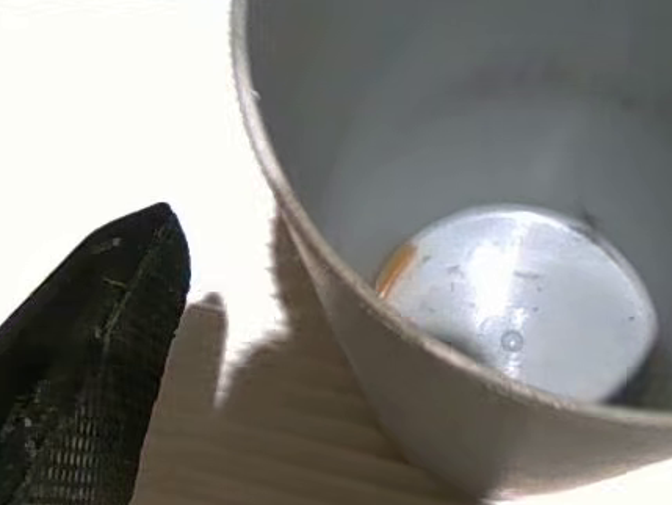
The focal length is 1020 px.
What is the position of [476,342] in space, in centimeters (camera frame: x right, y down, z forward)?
(2.7, 1.7, 19.1)

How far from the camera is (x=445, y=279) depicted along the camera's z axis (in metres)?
0.195

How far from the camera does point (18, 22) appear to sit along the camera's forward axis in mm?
238

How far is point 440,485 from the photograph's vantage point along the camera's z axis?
19.1 centimetres

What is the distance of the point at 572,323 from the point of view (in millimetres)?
189

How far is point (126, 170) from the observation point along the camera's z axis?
0.221 meters

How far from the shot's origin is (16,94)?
0.230 meters

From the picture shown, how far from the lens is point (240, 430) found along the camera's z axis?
199 millimetres

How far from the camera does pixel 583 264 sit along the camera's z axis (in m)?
0.192

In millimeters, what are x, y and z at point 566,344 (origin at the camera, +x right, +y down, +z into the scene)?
(44, 17, 188)

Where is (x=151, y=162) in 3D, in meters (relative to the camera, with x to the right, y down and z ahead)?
(-0.038, -0.019, 0.221)

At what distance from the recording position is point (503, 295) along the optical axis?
0.193 meters
